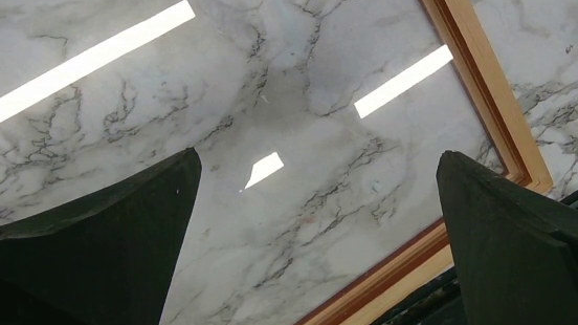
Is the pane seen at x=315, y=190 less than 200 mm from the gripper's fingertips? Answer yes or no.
yes

